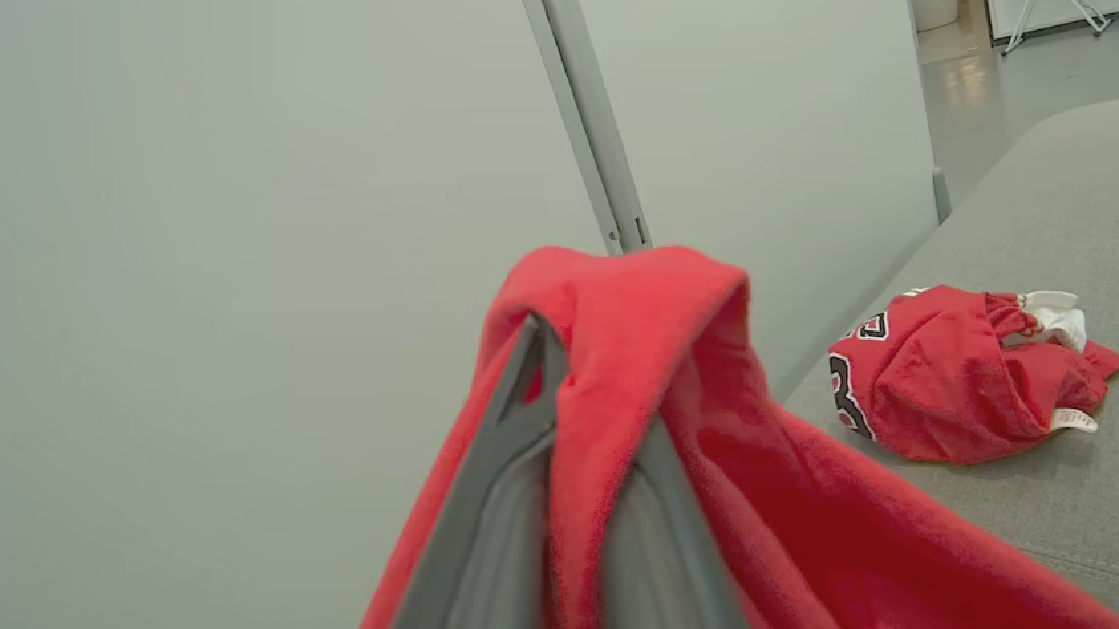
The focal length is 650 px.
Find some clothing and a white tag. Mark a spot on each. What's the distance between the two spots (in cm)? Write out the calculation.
Clothing: at (970, 372), depth ≈ 43.0 cm
White tag: at (1065, 418), depth ≈ 41.8 cm
Difference across the image ≈ 6.5 cm
Depth difference = 43.0 − 41.8 = 1.2 cm
Straight-line distance = √(difference across the image² + depth difference²) = √(6.5² + 1.2²) = 6.6 cm
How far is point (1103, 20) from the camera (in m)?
3.23
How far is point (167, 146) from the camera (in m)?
0.48
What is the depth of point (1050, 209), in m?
0.75
